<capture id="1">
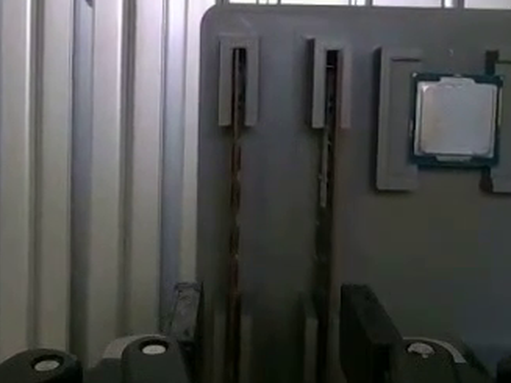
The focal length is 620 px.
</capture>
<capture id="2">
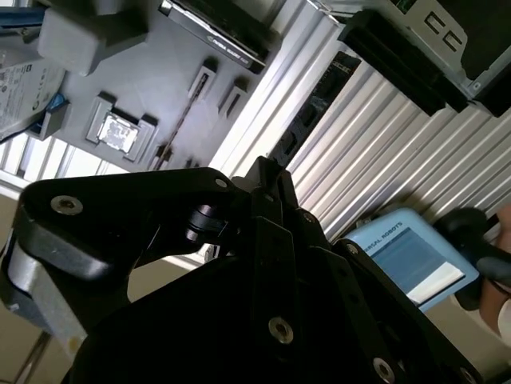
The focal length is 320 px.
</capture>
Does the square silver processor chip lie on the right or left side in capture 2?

Left

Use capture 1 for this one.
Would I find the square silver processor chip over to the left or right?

Right

